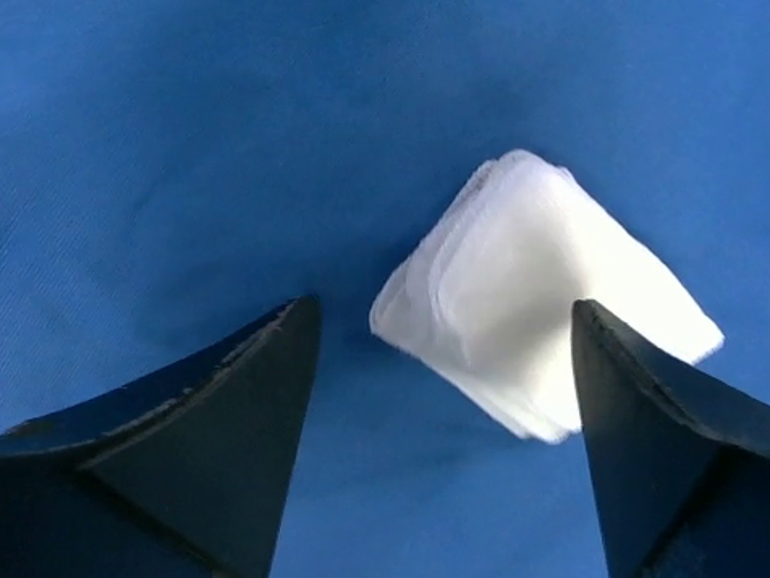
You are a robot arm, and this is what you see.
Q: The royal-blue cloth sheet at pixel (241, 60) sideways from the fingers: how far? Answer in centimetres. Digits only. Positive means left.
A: 4.1
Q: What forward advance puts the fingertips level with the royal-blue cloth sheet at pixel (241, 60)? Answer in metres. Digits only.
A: 0.028
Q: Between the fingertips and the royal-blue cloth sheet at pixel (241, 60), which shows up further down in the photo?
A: the fingertips
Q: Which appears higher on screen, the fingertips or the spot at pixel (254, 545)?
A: the fingertips
